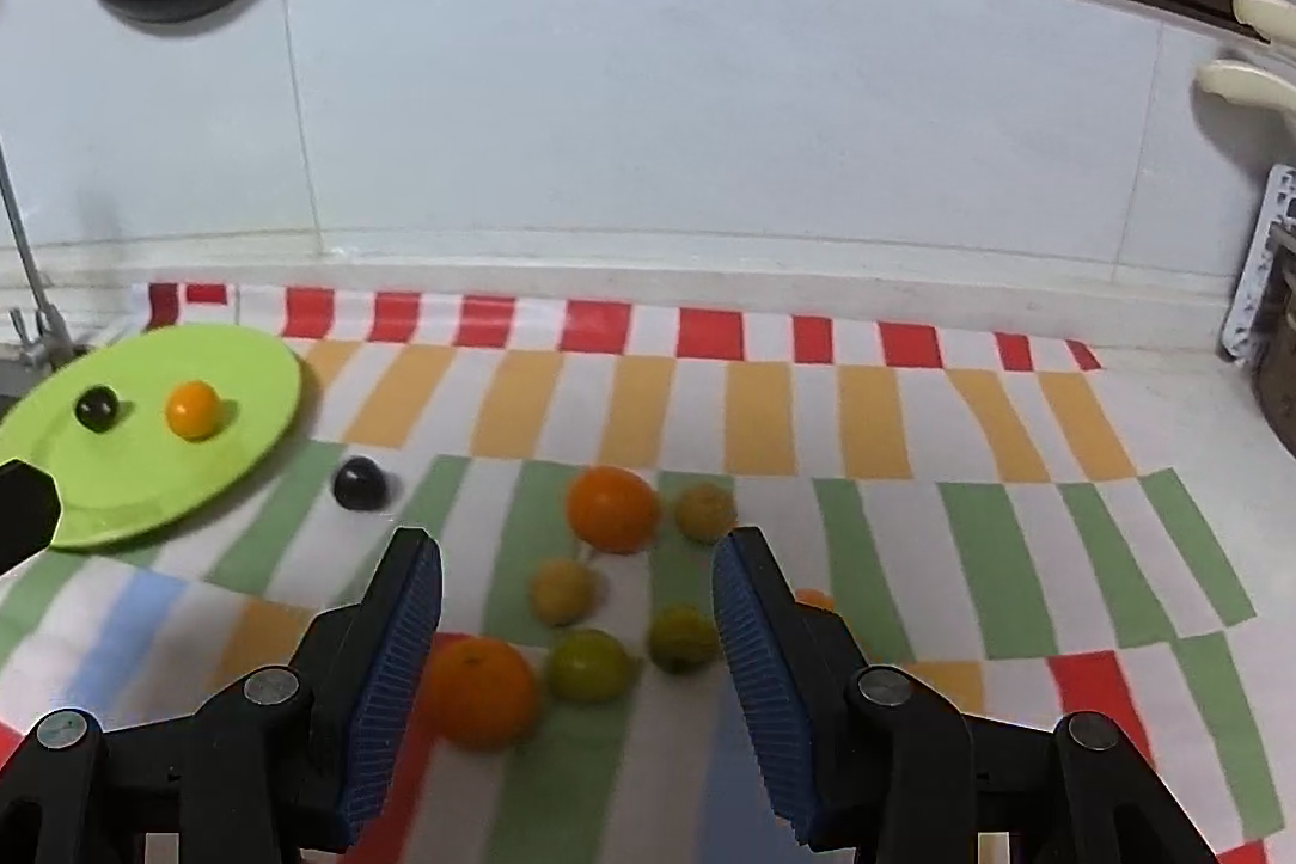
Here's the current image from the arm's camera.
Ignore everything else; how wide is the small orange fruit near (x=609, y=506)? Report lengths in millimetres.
41 millimetres
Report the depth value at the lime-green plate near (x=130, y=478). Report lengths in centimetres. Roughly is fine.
36 centimetres
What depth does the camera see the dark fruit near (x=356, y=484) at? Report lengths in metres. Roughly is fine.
0.34 metres
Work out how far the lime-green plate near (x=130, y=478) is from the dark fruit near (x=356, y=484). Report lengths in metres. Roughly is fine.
0.15 metres
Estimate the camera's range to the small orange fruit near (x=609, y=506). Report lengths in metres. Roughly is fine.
0.31 metres
